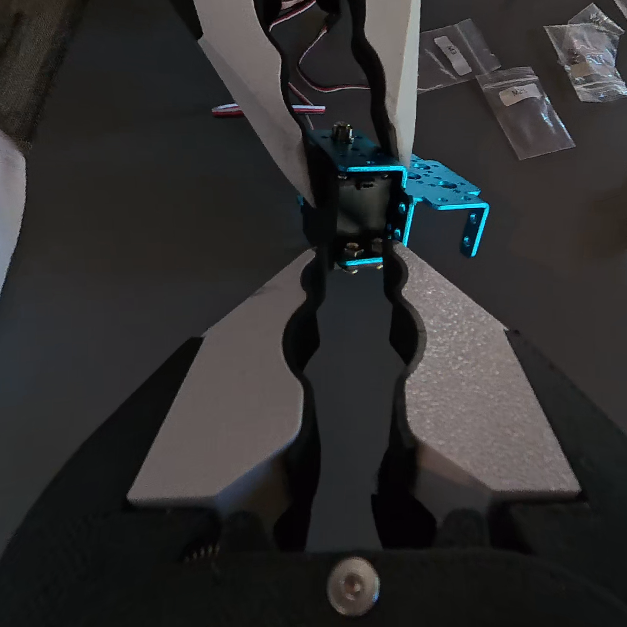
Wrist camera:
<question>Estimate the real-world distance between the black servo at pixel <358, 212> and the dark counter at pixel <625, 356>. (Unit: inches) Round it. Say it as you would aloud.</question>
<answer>Six inches</answer>
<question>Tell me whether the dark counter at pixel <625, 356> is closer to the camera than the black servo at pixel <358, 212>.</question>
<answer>Nope</answer>
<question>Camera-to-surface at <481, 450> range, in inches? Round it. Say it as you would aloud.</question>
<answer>Three inches</answer>
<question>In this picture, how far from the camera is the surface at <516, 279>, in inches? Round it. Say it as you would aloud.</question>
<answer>Eight inches</answer>
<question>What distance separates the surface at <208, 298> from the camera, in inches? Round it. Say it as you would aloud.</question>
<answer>Seven inches</answer>
